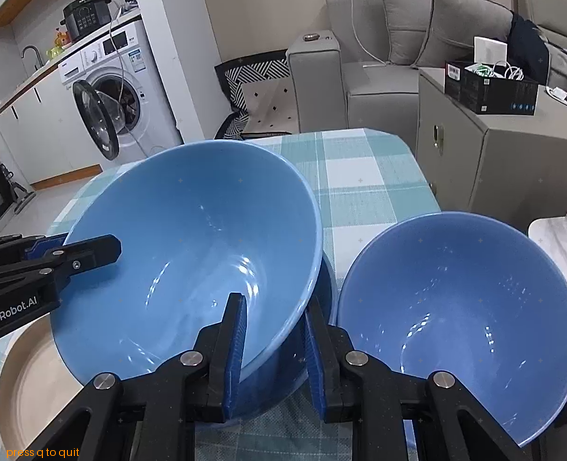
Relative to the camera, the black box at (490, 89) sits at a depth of 0.37 m.
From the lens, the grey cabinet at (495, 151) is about 0.39 m away.
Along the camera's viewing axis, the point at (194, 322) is 0.19 m out.
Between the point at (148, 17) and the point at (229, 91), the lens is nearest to the point at (148, 17).
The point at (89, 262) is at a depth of 0.15 m.
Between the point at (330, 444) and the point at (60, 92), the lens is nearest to the point at (330, 444).
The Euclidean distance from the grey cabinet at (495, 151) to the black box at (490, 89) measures 0.11 m.
